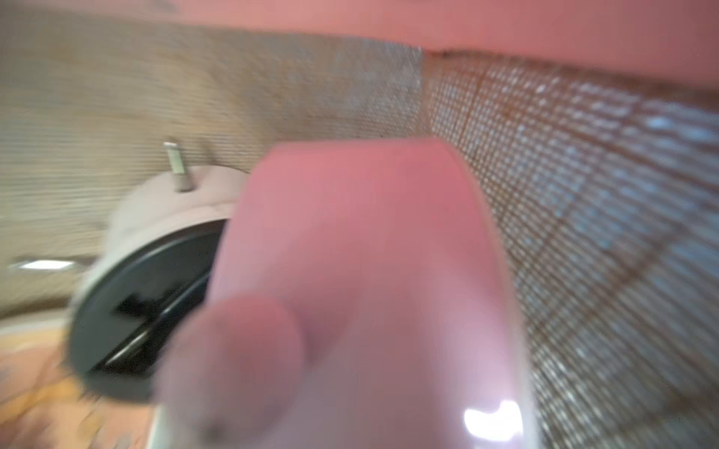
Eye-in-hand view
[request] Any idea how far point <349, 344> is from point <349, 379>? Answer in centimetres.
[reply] 0.8 cm
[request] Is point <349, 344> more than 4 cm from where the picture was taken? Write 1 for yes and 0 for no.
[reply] 1
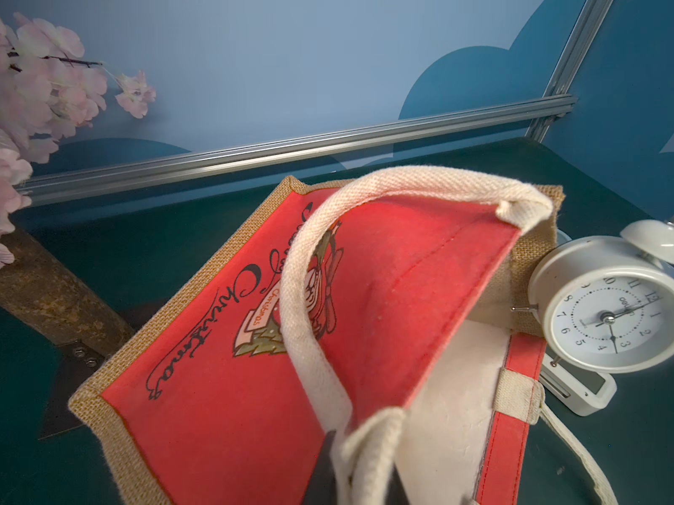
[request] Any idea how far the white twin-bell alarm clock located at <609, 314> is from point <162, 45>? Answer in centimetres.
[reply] 56.2 cm
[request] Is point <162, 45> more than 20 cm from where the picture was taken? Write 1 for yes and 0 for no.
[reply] 1
